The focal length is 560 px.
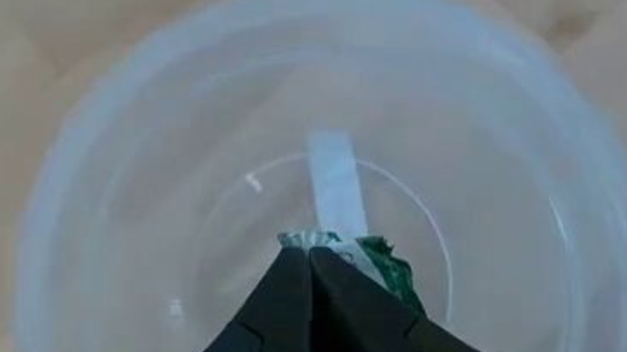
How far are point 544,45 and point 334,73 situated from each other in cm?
5.7

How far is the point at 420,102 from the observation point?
0.154 metres

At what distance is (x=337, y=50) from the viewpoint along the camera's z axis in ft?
0.511

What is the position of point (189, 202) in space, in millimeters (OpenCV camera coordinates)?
(-34, 7, 150)

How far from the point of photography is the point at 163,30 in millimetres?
158

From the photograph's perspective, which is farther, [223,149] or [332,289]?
[223,149]

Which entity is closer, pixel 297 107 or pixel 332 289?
pixel 332 289

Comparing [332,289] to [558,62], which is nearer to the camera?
[332,289]

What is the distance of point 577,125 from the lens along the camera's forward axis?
0.147m

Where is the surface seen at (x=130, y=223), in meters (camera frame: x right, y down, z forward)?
(-0.050, 0.013, 0.149)

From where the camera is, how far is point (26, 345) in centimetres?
14.1

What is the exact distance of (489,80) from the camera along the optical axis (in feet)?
0.495

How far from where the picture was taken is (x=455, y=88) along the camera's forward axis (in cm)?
15.4

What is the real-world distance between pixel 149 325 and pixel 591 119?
0.125 m

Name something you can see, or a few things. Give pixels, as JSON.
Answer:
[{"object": "packet", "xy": [358, 261]}]

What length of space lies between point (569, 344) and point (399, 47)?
0.086 m

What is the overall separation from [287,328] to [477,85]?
0.335 ft

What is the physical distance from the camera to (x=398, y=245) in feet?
0.487
